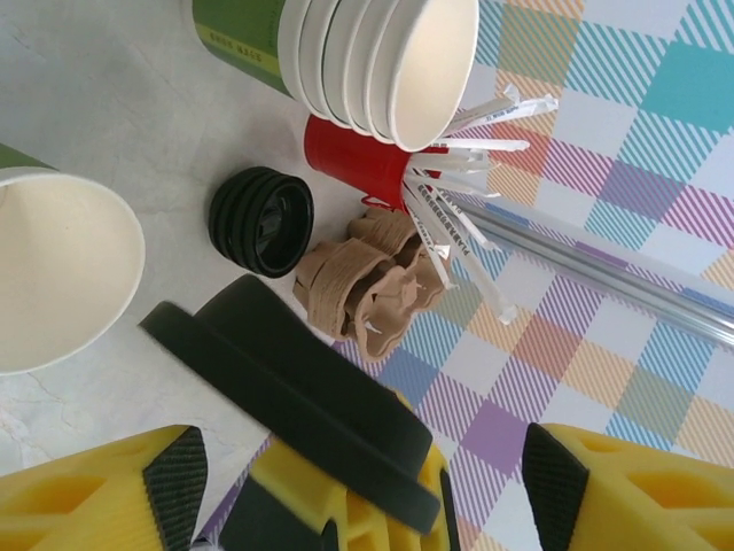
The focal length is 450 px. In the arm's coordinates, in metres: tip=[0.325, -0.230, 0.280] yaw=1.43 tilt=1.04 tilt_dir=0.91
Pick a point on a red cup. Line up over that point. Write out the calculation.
Red cup: pixel (371, 165)
Spot straight below the gripper: left of the image
Error right in the image ≈ 0.263 m
Error up in the image ≈ -0.167 m
Image right, in the arm's axes = (cos(yaw), sin(yaw)) = (cos(1.43), sin(1.43)) = (0.140, 0.990)
Image up, in the arm's axes = (-sin(yaw), cos(yaw)) = (-0.990, 0.140)
Move = error right × image right + error up × image up = 0.263 × (0.140, 0.990) + (-0.167) × (-0.990, 0.140) = (0.202, 0.237) m
Target = tip + move = (0.325, -0.230) + (0.202, 0.237) = (0.527, 0.007) m
Length of the move = √(0.202² + 0.237²) = 0.311 m
Already lined up (within 0.02 m)? 0.311 ≥ 0.02, so no
